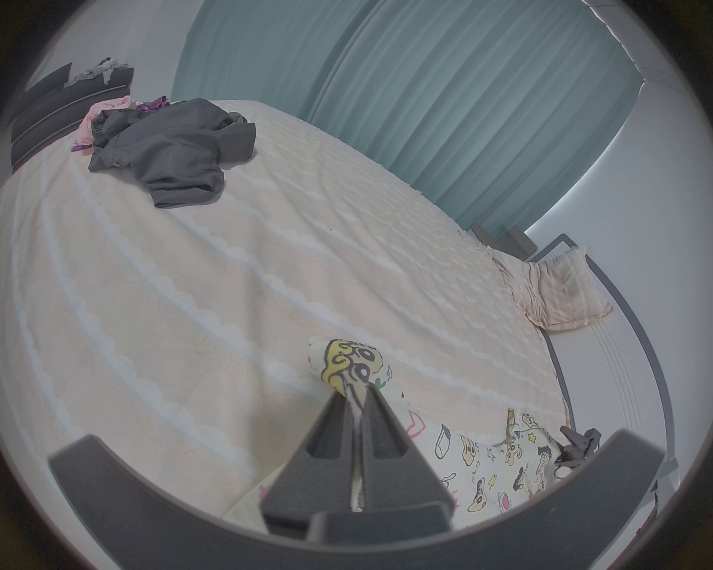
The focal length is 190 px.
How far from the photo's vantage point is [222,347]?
0.437 feet

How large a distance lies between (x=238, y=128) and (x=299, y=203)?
189 mm

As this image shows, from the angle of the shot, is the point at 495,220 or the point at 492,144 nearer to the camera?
the point at 492,144

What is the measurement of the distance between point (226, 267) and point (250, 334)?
7.8 cm

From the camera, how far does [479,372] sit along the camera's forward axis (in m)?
0.280

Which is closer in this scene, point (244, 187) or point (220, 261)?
point (220, 261)

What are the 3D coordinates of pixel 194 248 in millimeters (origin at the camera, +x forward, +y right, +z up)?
(167, -174, 40)

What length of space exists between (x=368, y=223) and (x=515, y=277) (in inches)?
32.25

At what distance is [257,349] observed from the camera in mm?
147

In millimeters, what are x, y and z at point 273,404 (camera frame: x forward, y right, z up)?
(126, -63, -91)

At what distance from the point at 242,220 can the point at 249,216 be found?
1.5cm

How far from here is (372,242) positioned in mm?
339

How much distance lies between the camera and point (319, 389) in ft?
0.496

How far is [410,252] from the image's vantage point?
0.404 m

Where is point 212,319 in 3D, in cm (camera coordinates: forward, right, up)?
(14.1, -12.4, -3.0)

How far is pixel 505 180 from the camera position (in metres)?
1.003

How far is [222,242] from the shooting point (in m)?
0.190

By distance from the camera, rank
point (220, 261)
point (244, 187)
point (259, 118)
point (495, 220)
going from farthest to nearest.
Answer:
point (495, 220)
point (259, 118)
point (244, 187)
point (220, 261)

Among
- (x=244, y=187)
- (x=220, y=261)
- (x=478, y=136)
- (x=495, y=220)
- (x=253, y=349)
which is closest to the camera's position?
(x=253, y=349)

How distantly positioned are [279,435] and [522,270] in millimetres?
1218

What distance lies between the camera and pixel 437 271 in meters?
0.418

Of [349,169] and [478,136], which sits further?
[478,136]

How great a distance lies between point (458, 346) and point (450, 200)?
122.2cm
